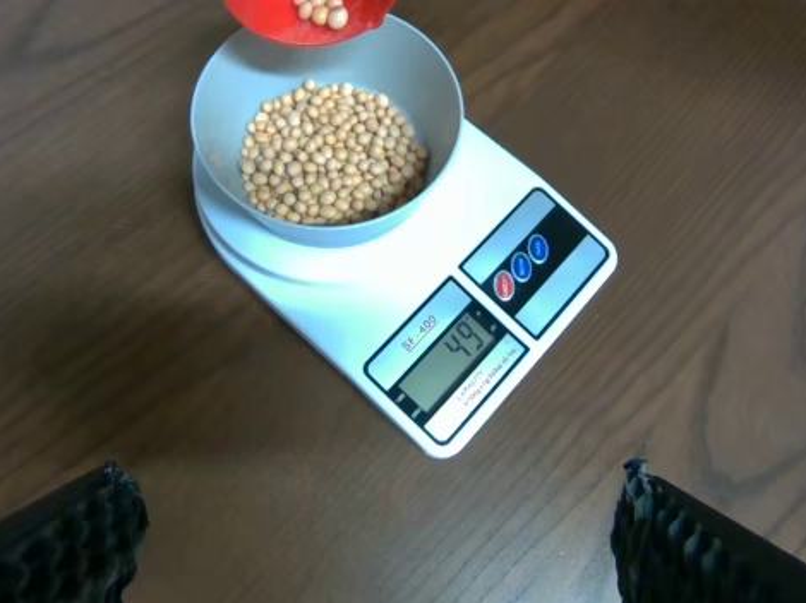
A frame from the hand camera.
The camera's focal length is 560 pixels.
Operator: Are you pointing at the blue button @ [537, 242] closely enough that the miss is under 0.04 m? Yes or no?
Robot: no
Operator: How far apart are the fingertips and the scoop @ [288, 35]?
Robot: roughly 0.19 m
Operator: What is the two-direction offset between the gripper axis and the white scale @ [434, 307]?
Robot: right by 0.03 m, down by 0.05 m
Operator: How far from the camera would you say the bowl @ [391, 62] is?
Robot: roughly 0.28 m
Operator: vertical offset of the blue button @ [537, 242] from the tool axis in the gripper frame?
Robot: down by 0.03 m
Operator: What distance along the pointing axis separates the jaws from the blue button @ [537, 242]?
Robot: roughly 0.21 m
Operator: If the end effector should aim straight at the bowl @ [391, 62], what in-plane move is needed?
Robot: right by 0.00 m, up by 0.06 m
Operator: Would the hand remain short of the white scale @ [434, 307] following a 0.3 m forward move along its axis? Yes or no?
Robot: no
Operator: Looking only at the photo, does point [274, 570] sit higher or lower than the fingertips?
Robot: lower
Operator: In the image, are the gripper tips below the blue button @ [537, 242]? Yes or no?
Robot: yes
